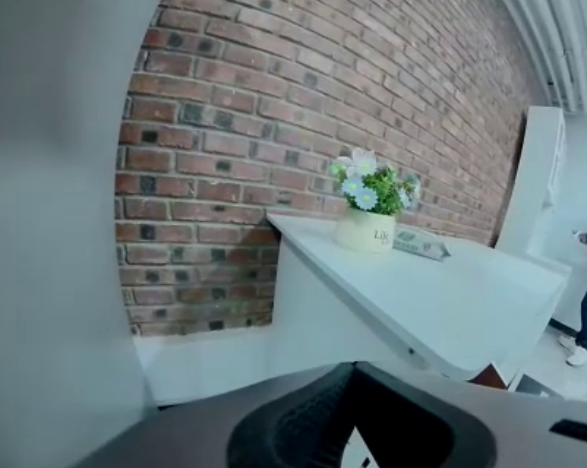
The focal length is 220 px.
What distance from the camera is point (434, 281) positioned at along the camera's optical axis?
301 millimetres

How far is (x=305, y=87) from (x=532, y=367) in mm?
2043

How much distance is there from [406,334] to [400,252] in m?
0.32

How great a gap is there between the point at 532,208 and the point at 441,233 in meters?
0.87

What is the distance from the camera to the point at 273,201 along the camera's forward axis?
64.8cm

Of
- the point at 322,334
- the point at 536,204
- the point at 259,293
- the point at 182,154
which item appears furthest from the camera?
the point at 536,204

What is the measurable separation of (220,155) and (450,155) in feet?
3.18

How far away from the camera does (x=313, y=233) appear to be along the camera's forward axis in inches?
19.59

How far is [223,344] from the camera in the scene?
0.65 meters

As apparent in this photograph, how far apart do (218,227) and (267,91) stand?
1.245ft

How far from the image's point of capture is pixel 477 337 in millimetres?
159

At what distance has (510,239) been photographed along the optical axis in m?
1.13

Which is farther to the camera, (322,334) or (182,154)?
(182,154)

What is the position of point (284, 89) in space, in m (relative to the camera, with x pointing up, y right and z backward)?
(0.391, -0.037, -0.571)

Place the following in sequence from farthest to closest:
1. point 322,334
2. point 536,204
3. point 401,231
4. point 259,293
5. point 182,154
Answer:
point 536,204
point 259,293
point 182,154
point 401,231
point 322,334

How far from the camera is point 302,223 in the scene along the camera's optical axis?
0.59 m

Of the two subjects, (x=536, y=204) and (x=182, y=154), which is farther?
(x=536, y=204)

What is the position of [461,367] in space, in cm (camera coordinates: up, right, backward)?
(-10.2, 12.4, -11.9)

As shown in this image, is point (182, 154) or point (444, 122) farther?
point (444, 122)

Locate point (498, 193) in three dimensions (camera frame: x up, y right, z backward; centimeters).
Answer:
(33.8, 141.7, -116.2)

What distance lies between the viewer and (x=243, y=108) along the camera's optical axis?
55.3cm

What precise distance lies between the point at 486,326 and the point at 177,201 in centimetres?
66.1

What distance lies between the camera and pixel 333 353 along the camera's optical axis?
32.3 centimetres
